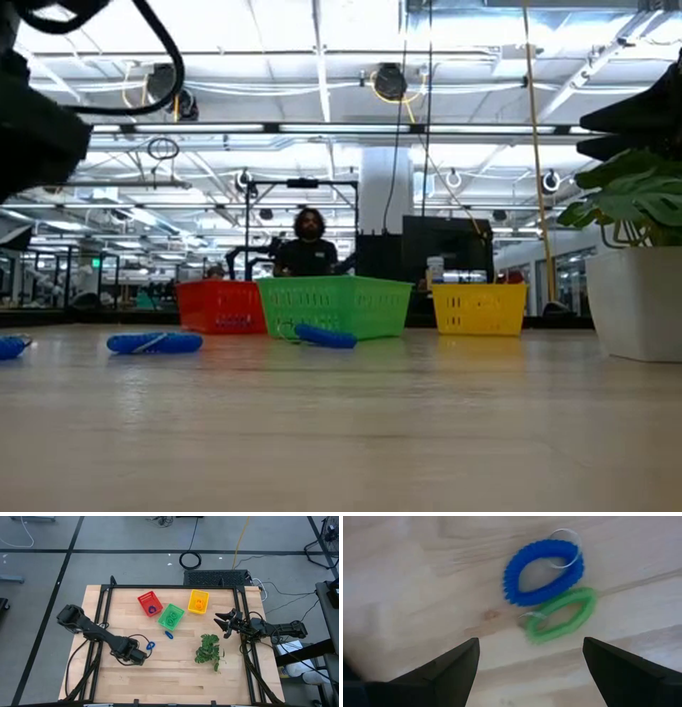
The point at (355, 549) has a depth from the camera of thirteen centimetres.
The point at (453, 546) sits twelve centimetres from the camera.
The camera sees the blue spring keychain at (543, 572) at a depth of twelve centimetres.
